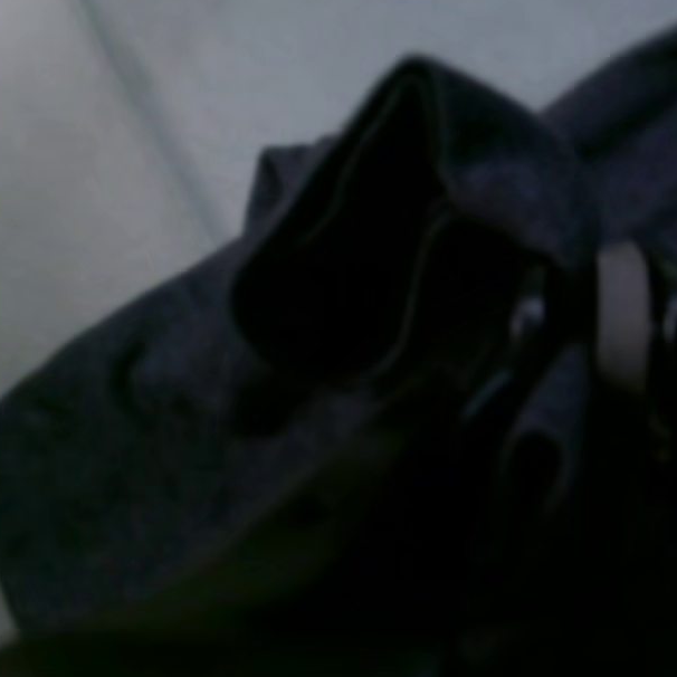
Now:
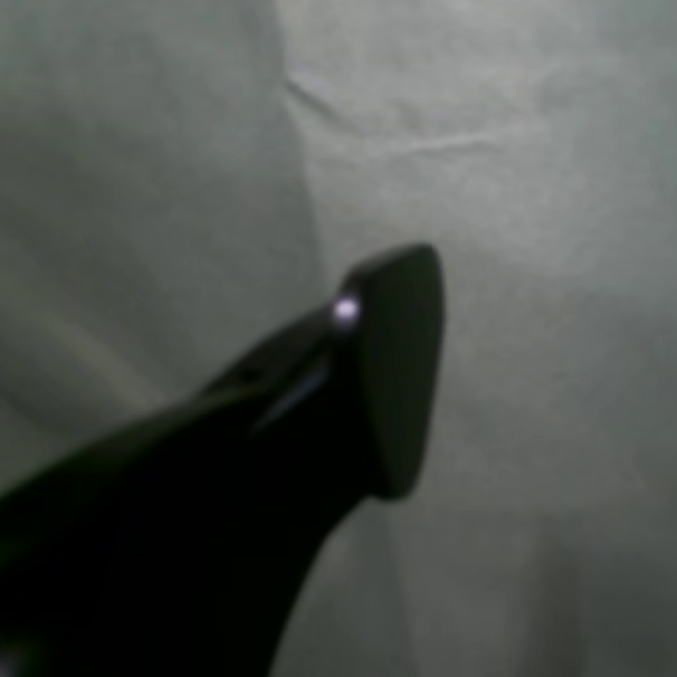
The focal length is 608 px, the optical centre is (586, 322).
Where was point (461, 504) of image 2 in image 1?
out of view
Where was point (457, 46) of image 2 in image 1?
out of view
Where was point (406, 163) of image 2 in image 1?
out of view
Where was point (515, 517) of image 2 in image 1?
out of view
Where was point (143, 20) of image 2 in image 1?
out of view
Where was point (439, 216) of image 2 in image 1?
out of view
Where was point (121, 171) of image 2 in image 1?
out of view
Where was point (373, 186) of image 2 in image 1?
out of view
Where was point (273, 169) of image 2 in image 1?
out of view
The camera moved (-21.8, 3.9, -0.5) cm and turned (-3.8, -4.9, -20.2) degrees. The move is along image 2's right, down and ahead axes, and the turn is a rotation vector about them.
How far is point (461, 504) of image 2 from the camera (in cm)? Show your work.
Match in image 1: out of view, so can't triangulate
Estimated depth: about 19.3 cm
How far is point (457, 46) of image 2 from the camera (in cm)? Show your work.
Match in image 1: out of view, so can't triangulate
Estimated depth: about 21.8 cm
